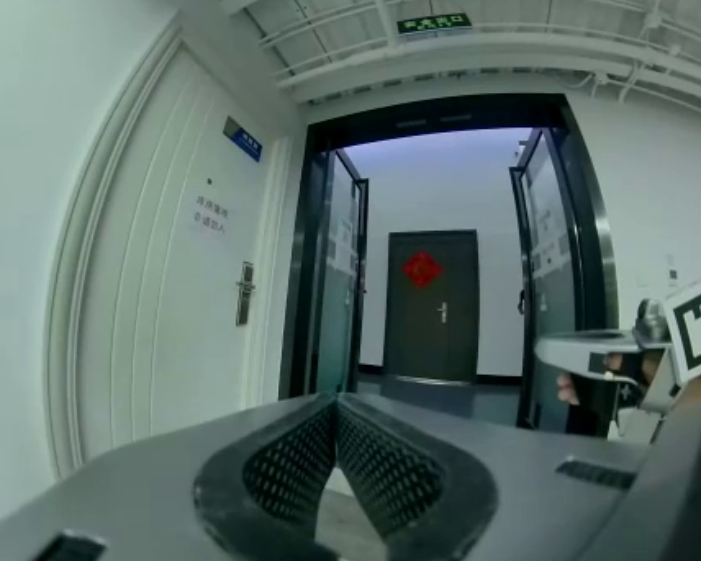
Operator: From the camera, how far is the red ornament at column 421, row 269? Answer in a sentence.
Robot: In this image, the depth of the red ornament at column 421, row 269 is roughly 358.3 cm.
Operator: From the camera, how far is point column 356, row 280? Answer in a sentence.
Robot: In this image, the depth of point column 356, row 280 is roughly 202.5 cm.
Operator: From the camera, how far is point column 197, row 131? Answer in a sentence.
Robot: In this image, the depth of point column 197, row 131 is roughly 76.0 cm.
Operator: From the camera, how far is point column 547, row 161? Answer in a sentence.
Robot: In this image, the depth of point column 547, row 161 is roughly 126.8 cm.
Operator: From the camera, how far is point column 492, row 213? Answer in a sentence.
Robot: In this image, the depth of point column 492, row 213 is roughly 337.9 cm.
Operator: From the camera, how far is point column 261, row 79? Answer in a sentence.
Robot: In this image, the depth of point column 261, row 79 is roughly 104.5 cm.
